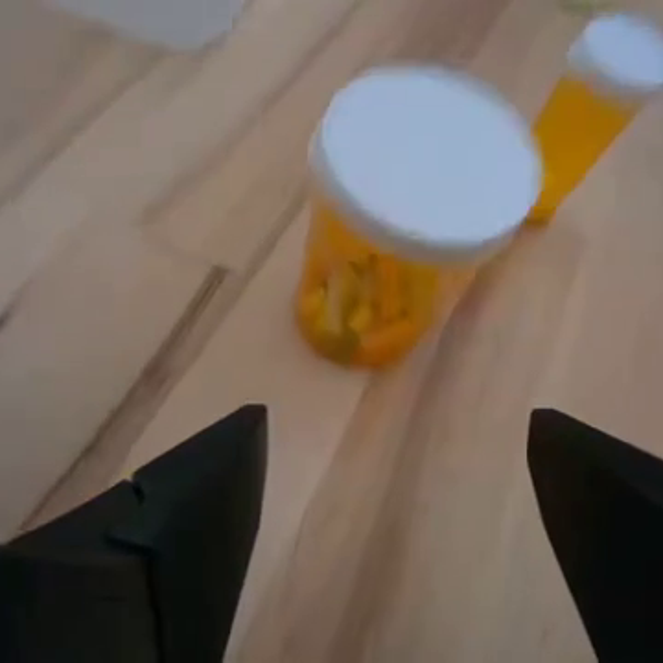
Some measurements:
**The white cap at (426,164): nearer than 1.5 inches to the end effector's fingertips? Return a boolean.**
false

